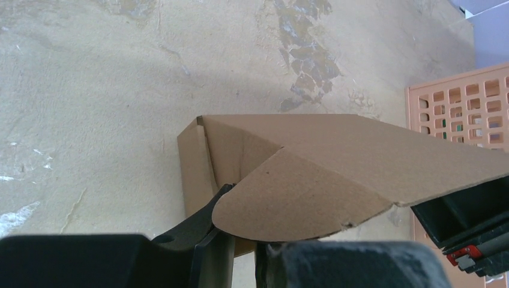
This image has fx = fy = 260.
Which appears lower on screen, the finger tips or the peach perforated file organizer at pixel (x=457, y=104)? the finger tips
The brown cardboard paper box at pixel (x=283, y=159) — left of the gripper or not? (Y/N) N
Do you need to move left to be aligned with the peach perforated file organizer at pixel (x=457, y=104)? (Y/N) N
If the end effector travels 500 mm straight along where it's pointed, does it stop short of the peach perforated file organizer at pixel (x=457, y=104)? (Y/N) N
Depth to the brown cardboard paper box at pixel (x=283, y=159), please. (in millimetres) 107 mm
